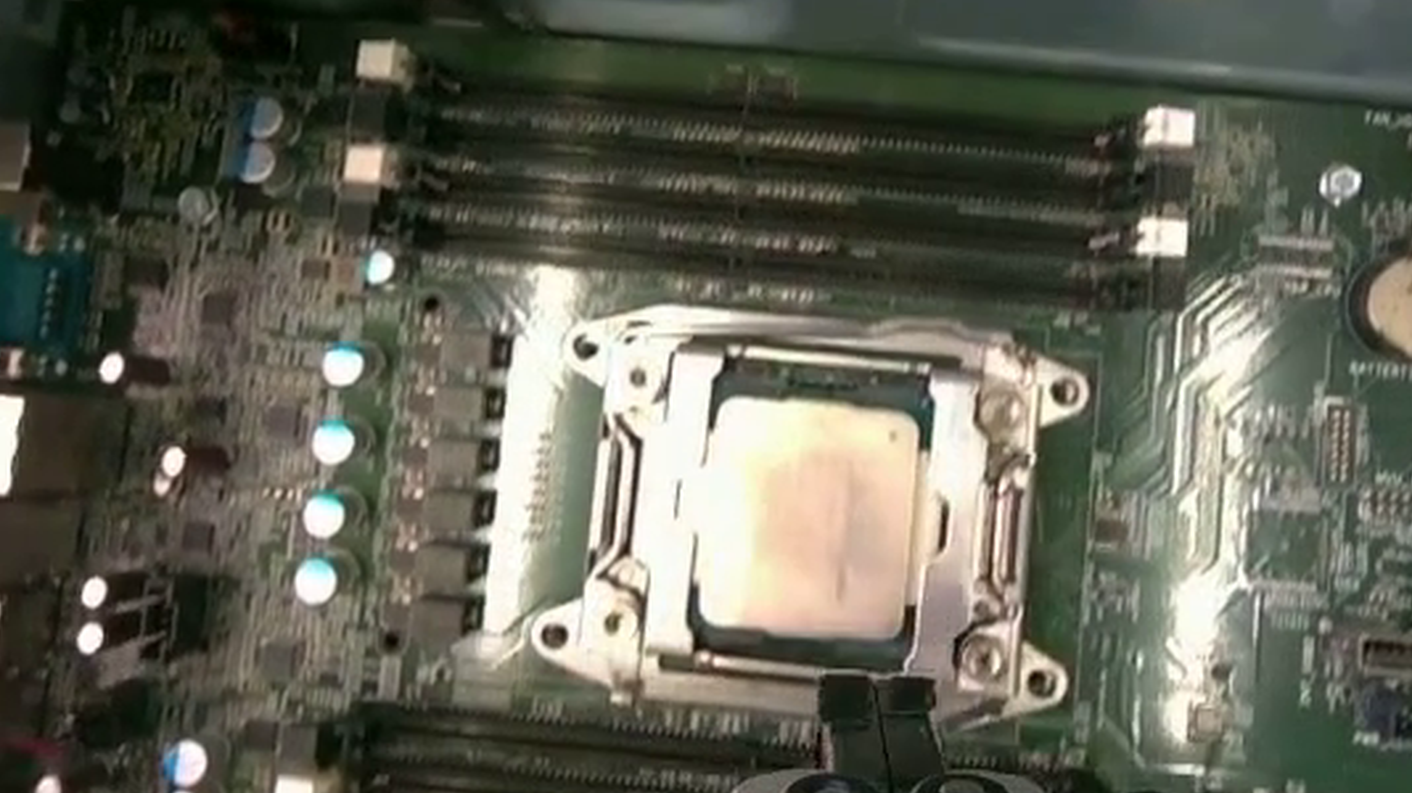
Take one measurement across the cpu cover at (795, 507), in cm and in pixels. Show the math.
True size ≈ 7.6 cm
Opposite edges: (782, 713), (808, 317)
Size in pixels = √((808 - 782)² + (713 - 317)²) = 397 px
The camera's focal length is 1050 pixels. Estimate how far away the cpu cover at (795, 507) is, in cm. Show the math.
Distance from the camera = focal length × true size / size in pixels = 1050 × 7.6 / 397 = 20.1 cm
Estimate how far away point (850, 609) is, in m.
0.19
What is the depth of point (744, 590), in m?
0.20
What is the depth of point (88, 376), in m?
0.21
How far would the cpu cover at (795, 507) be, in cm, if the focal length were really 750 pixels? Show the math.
Distance from the camera = focal length × true size / size in pixels = 750 × 7.6 / 397 = 14.4 cm
